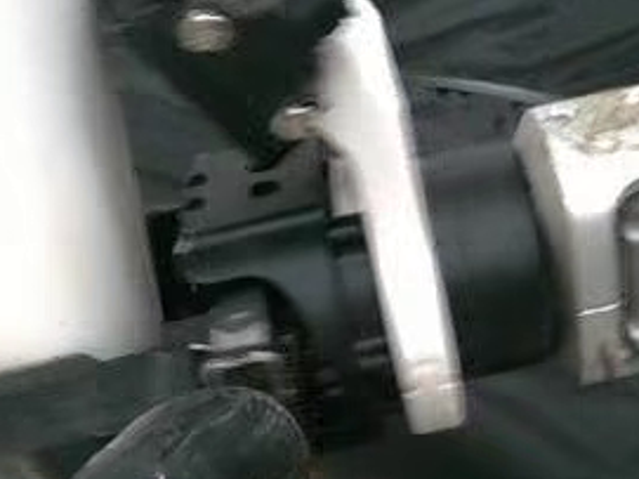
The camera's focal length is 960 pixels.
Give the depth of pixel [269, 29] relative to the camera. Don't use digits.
Fifteen centimetres
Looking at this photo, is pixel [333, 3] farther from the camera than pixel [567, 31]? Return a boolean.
False
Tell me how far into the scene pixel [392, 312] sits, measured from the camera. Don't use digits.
Seventeen centimetres
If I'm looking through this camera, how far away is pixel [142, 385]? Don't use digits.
Sixteen centimetres
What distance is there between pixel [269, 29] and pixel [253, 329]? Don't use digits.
Five centimetres
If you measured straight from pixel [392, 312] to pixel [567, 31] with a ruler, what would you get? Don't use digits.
Thirty-seven centimetres
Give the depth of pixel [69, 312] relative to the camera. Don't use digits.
Seventeen centimetres
